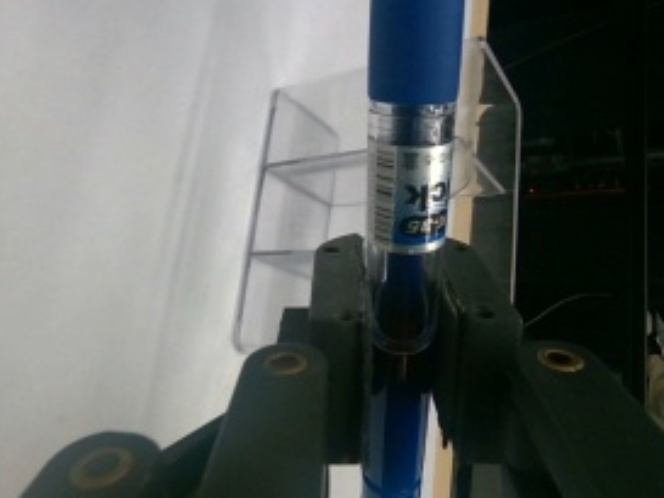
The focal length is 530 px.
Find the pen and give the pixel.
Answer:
[414,142]

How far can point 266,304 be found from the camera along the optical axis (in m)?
0.245

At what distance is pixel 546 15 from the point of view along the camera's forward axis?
151.9 cm

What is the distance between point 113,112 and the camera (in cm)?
18.3

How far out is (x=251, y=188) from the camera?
0.240m

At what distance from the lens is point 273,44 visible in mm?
255

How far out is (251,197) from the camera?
0.787 ft

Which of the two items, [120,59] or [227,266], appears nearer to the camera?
[120,59]

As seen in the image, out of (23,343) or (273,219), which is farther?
(273,219)

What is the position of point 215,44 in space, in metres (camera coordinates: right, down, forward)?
(-0.049, -0.086, 0.224)

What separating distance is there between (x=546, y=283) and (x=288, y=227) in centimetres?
157.5

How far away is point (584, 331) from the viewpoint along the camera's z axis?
1538mm

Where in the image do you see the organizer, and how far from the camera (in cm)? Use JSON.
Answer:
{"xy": [317, 214], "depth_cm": 28.1}

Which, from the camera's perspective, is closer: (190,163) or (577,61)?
(190,163)

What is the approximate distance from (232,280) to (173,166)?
0.054 metres

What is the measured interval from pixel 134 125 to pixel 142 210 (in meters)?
0.030

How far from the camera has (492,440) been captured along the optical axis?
0.072 metres

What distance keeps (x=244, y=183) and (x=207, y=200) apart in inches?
0.93

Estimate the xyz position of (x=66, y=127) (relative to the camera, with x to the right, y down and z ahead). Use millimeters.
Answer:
(-84, -39, 170)
